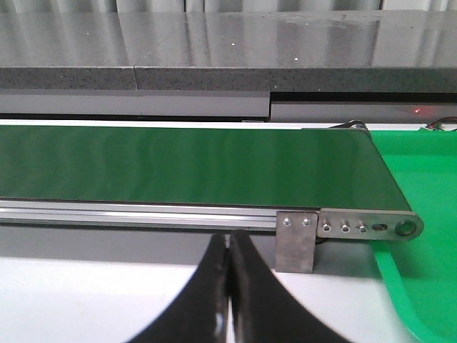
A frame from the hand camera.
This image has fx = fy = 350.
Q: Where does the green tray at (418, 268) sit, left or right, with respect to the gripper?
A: Right
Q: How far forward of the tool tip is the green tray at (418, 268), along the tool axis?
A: 16.9 centimeters
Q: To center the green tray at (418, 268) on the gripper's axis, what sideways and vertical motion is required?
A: 16.8 centimeters right; 12.9 centimeters down
